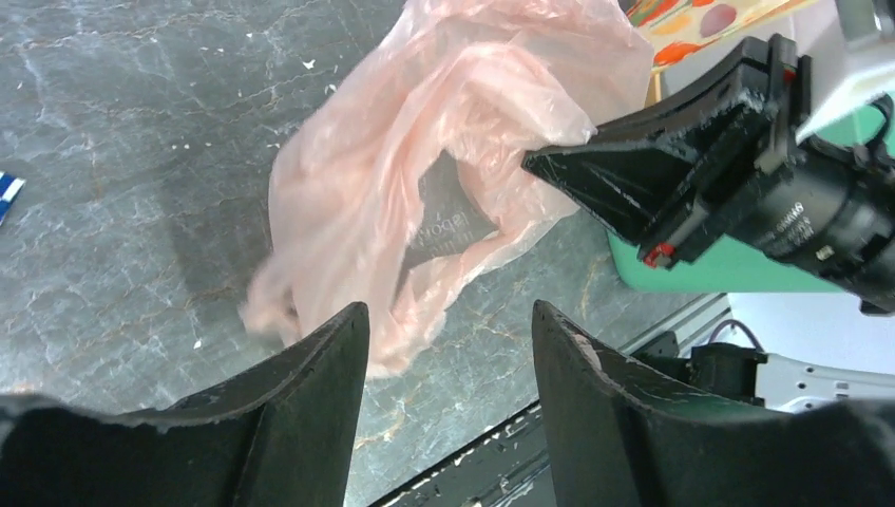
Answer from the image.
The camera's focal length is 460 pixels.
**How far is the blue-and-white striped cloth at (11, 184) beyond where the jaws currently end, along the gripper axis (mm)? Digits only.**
107

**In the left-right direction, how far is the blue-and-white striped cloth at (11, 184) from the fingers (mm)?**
left 239

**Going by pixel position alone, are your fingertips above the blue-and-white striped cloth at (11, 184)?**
no

